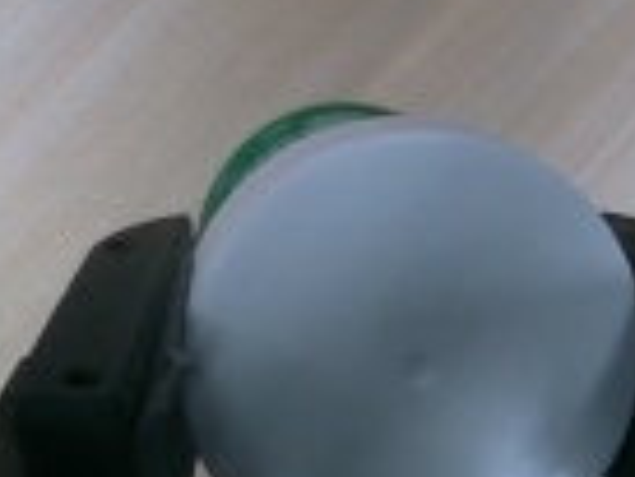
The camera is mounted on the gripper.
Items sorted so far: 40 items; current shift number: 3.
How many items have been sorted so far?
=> So far, 40 items have been sorted.
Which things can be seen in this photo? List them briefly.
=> round grey-topped object with green part, black gripper fingers, wood-grain surface
Order point (x=76, y=229) and the round grey cap at pixel (x=410, y=354) by distance to the camera: which is closest?
=> The round grey cap at pixel (x=410, y=354)
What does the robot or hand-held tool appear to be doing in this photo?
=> gripping a round object
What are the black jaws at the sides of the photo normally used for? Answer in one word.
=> gripping
camera to point (x=433, y=442) distance pls
=> 90 mm
